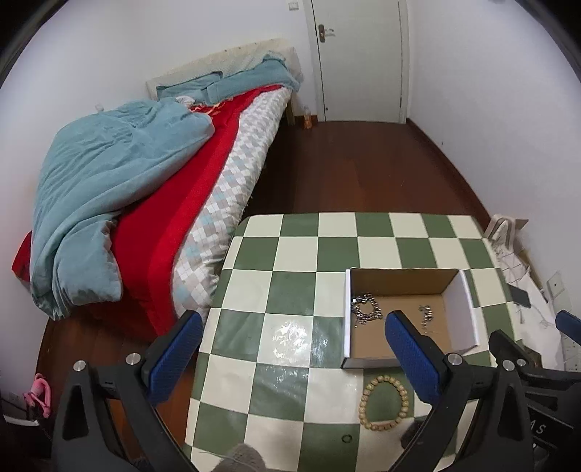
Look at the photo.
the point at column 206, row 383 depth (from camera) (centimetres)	26.6
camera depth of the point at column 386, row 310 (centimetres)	30.9
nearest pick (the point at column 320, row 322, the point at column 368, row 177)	point at column 320, row 322
